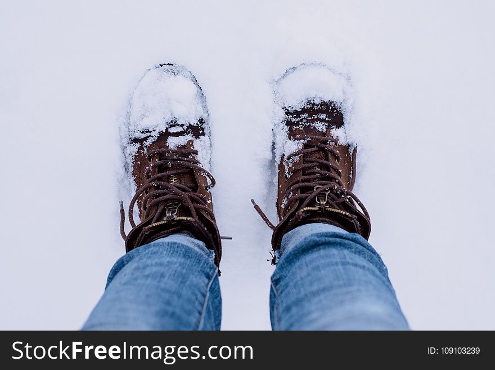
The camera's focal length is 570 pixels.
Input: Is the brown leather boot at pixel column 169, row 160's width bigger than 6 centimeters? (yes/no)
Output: yes
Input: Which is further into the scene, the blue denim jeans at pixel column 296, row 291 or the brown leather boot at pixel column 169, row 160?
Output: the brown leather boot
